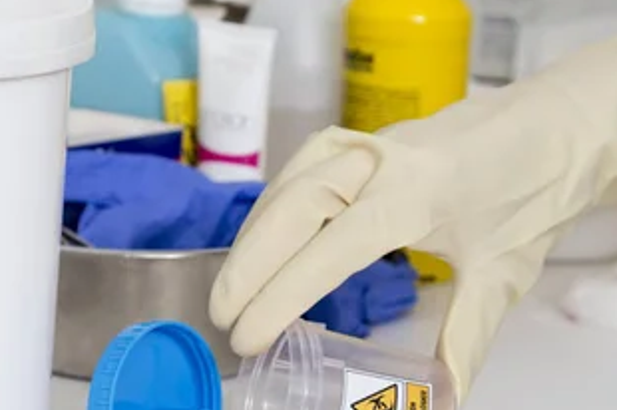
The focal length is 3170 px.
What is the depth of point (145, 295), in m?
1.302
